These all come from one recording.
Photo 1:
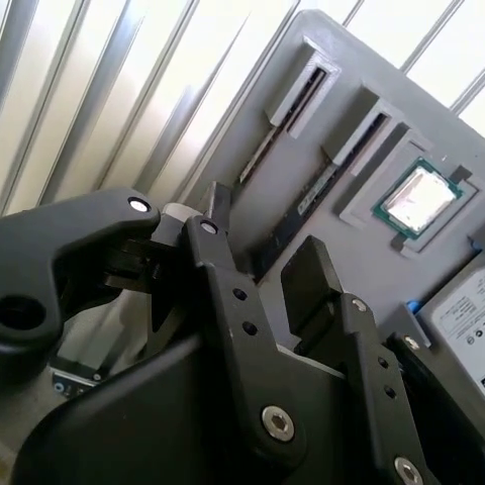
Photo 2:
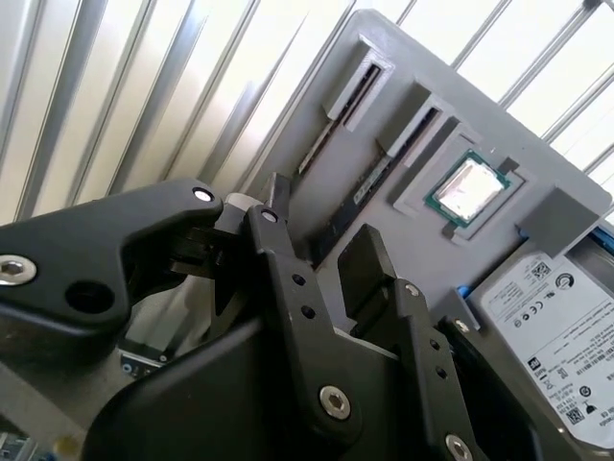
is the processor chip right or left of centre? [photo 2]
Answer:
right
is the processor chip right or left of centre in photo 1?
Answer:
right
